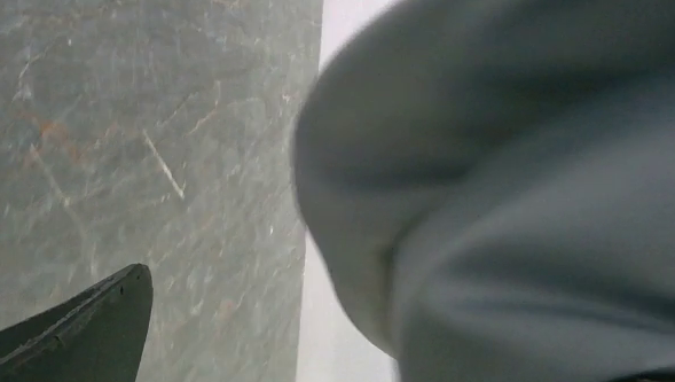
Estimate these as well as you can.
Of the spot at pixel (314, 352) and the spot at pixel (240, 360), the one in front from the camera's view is the spot at pixel (240, 360).
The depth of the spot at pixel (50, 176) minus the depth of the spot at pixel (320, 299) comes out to -0.489 meters.
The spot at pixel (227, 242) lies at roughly 0.437 meters from the camera.
